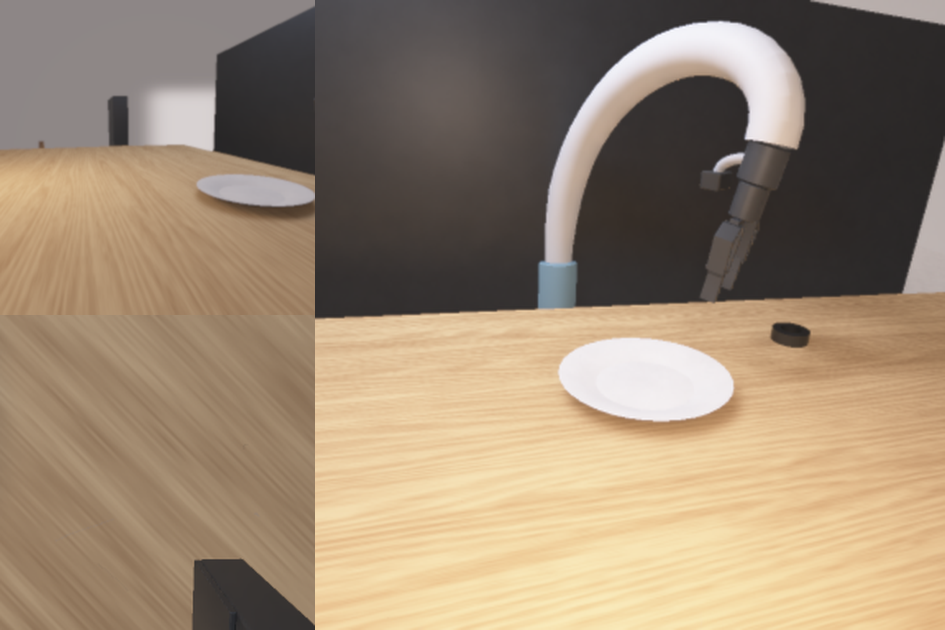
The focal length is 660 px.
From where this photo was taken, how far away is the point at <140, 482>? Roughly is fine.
The depth is 23cm.
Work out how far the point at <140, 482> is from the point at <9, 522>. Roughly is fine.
Just about 5cm.
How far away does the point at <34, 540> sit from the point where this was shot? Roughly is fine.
It's 22cm away.
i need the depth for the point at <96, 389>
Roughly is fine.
The depth is 23cm.
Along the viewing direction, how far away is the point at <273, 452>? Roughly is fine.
23cm, roughly.
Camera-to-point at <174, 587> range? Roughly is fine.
About 23cm.
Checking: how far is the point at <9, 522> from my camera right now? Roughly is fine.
22cm from the camera.
